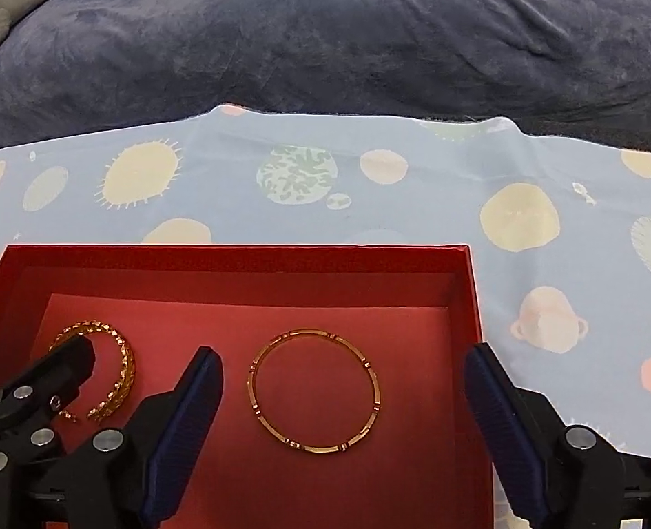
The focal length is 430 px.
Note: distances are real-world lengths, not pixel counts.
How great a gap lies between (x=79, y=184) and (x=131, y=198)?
0.060 m

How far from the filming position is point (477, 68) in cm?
61.0

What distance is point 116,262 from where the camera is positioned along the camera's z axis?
191mm

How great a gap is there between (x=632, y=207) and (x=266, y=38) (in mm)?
588

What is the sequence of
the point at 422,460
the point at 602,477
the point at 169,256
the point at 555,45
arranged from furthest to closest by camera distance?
the point at 555,45, the point at 169,256, the point at 422,460, the point at 602,477

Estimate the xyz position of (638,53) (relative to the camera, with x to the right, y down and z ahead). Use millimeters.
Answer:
(545, -365, 529)

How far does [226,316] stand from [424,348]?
9.7 cm

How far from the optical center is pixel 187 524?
0.502ft

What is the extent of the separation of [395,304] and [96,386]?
158 mm

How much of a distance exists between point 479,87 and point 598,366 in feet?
1.944

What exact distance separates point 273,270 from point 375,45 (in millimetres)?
556

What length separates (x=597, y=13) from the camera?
1.691 ft

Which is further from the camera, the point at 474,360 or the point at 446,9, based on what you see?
the point at 446,9

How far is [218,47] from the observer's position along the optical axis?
621 mm

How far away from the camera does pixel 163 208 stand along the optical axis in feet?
0.851

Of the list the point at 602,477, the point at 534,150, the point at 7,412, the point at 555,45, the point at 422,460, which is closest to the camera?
the point at 602,477

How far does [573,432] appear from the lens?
0.073 meters

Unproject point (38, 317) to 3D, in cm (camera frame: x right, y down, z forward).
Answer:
(-17.3, 3.3, 21.4)

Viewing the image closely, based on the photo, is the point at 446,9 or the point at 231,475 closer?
the point at 231,475

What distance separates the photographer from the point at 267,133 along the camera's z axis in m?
0.283

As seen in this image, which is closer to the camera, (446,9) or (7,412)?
(7,412)

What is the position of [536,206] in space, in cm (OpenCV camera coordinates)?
(11.8, -3.1, 21.6)

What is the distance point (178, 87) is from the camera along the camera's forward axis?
67.3cm
